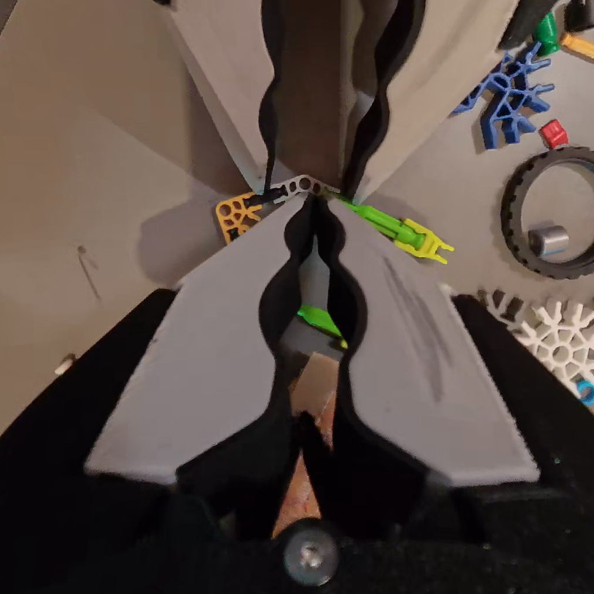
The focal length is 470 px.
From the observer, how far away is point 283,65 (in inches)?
5.61

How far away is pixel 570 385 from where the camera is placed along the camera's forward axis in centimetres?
16.9

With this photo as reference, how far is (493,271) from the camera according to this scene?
163 mm

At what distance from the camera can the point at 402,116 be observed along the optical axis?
0.362ft

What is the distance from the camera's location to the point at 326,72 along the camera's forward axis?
14.4 centimetres

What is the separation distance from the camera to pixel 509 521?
0.061 meters

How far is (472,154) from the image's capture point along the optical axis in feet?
0.501

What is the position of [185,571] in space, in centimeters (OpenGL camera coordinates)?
(-1.2, -2.9, -5.3)

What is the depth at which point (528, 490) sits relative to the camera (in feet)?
0.209

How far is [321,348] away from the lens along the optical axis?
167 millimetres
